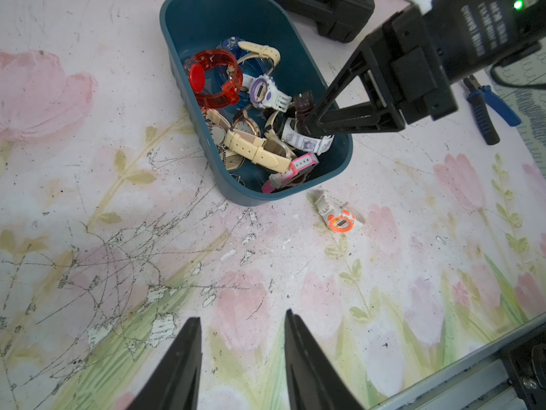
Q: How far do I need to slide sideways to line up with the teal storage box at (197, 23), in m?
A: left: 0.056 m
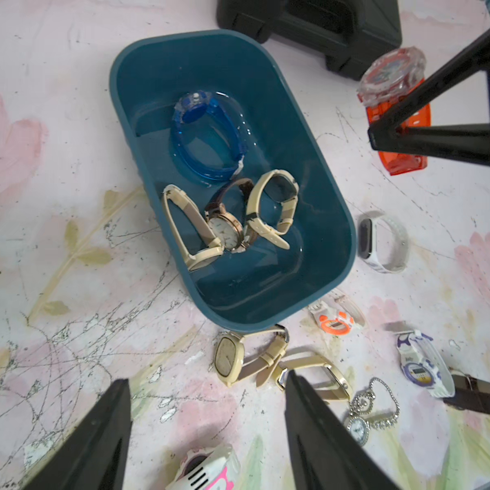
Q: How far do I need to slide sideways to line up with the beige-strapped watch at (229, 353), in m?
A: right: 0.017 m
